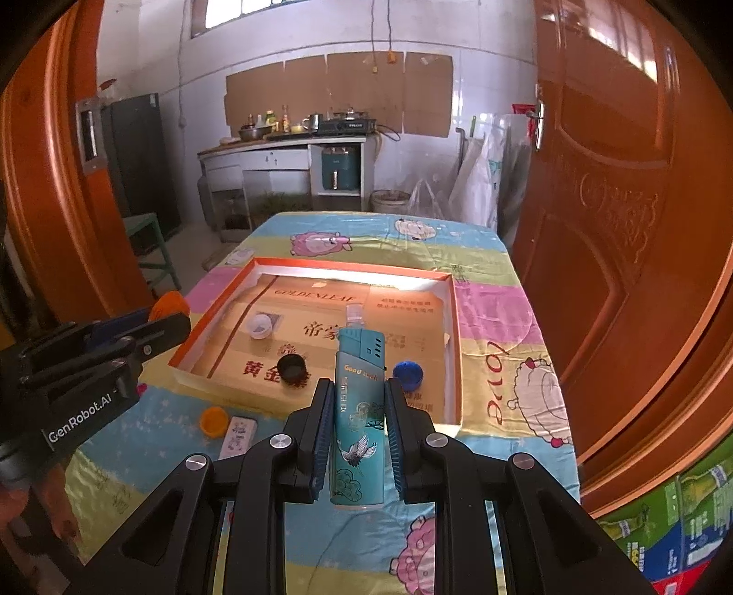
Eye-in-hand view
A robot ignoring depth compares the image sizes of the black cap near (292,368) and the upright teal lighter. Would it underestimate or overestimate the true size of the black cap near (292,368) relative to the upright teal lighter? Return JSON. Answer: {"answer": "underestimate"}
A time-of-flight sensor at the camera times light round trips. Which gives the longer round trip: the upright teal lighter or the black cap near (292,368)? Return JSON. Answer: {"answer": "the black cap"}
